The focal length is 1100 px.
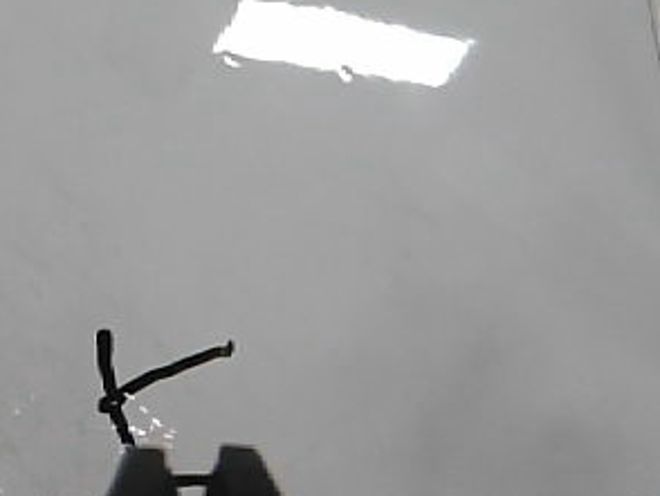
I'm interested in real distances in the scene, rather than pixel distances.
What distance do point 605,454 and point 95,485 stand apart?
30.5cm

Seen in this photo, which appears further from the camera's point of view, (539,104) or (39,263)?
(539,104)

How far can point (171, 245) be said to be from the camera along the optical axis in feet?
1.091

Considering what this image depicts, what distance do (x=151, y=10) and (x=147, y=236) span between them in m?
0.074

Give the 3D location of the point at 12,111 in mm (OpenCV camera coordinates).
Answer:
(-87, -37, 295)

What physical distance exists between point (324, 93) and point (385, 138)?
0.037 meters

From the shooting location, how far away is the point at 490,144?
1.621 ft

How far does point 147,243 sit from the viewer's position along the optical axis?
0.325m

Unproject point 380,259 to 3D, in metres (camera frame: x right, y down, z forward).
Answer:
(0.018, 0.004, 0.416)

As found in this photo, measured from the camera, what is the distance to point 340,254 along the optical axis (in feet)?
1.303

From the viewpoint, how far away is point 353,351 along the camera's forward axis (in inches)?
15.52

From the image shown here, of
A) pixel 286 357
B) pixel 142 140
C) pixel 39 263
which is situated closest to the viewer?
pixel 39 263

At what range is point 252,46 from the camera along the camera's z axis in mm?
378

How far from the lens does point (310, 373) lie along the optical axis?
374 mm

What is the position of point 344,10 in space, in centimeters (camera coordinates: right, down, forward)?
(0.6, -9.1, 42.5)

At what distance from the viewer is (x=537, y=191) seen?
520mm

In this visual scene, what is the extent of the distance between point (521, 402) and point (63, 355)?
0.796 feet

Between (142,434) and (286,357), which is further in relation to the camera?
(286,357)

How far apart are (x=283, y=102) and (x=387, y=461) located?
133 mm

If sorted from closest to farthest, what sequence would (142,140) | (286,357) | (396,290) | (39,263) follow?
1. (39,263)
2. (142,140)
3. (286,357)
4. (396,290)

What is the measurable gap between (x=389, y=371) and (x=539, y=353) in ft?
0.373

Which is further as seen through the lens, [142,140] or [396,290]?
[396,290]

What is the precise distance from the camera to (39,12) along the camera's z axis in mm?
308
